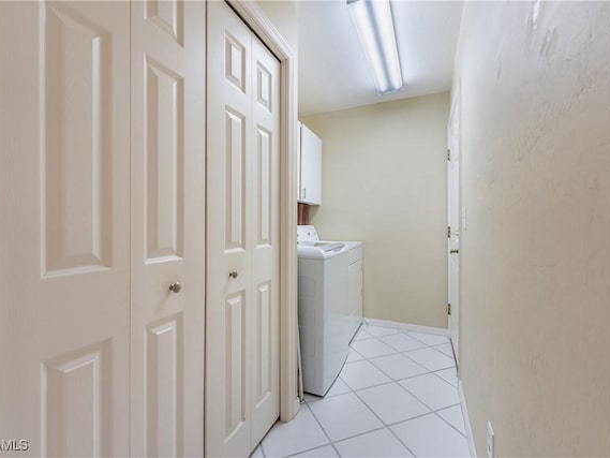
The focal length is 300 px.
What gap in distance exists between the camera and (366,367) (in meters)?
2.23

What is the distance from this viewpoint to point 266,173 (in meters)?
1.47

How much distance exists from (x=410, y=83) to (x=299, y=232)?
1.70 m

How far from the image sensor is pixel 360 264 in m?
3.03

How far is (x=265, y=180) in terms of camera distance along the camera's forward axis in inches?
57.5

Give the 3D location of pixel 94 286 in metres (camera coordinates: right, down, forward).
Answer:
(-0.51, 0.14, 0.71)

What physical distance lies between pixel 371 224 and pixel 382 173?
54 cm

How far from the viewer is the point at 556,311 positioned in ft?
1.87

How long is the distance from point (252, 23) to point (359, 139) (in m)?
2.03

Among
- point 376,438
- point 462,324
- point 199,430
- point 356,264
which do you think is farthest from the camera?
point 356,264

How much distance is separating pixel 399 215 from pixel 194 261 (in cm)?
241

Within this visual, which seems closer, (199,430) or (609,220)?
(609,220)

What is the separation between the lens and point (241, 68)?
4.21 ft

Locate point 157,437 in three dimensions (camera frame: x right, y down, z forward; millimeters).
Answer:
(-446, 626, 886)

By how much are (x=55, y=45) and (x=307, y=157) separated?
2.32m

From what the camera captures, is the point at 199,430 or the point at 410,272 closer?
the point at 199,430

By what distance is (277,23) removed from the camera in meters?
1.50

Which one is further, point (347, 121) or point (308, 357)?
point (347, 121)

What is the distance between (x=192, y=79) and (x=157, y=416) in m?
1.09

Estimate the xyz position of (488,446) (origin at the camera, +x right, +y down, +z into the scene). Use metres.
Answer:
(0.64, 0.76, 1.06)

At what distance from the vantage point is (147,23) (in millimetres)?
855

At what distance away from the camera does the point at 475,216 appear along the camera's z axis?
1414mm

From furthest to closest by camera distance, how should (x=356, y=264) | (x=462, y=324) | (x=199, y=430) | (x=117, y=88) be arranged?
(x=356, y=264) > (x=462, y=324) > (x=199, y=430) > (x=117, y=88)
